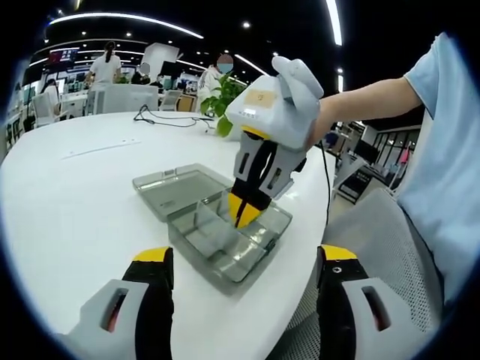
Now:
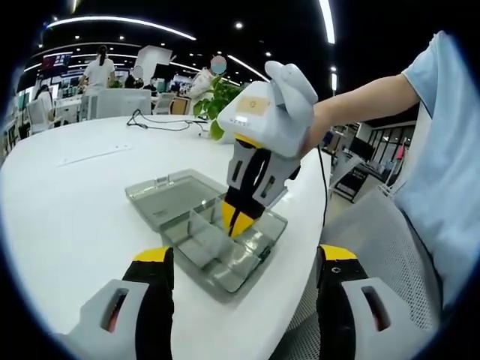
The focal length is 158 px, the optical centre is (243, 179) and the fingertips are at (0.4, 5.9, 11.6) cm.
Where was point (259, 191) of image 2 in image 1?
[266, 182]
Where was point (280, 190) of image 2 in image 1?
[287, 181]
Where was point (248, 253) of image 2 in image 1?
[253, 246]
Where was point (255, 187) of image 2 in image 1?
[261, 179]
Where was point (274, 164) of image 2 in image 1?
[281, 156]
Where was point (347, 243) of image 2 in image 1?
[348, 243]
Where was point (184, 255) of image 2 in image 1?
[190, 245]
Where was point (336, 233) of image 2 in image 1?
[337, 233]
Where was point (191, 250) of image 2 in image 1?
[197, 241]
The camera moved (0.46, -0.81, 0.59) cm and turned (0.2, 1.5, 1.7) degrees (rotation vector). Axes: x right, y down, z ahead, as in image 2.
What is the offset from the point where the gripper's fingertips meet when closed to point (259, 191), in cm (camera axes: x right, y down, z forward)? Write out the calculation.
In image 1: (266, 182)
Lens distortion: small
Corrected for the turn = (266, 182) rotated by (-0.2, -1.5, -1.7) degrees = (262, 182)
Disparity in y = 182 - 191 = -9 px, too small to triangulate
Depth: about 17.5 cm
Right of the camera = (x - centre x) * depth / focal length = (259 - 243) * 17.5 / 158 = 1.8 cm
Down from the camera = (y - centre y) * depth / focal length = (191 - 179) * 17.5 / 158 = 1.3 cm
Offset = (right, down, depth) - fingertips = (1.8, 1.3, 17.5) - (0.4, 5.9, 11.6) = (1.4, -4.6, 5.9) cm
Is that point where the fingertips would close? no
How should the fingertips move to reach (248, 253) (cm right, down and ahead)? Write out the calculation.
In image 1: (253, 246)
Lens distortion: small
Corrected for the turn = (253, 246) rotated by (-0.2, -1.5, -1.7) degrees = (251, 246)
Disparity in y = 246 - 253 = -7 px, too small to triangulate
Depth: about 16.2 cm
Right of the camera: about 0.5 cm
Down from the camera: about 8.3 cm
Offset = (right, down, depth) - fingertips = (0.5, 8.3, 16.2) - (0.4, 5.9, 11.6) = (0.1, 2.4, 4.6) cm
Is that point where the fingertips would close? no
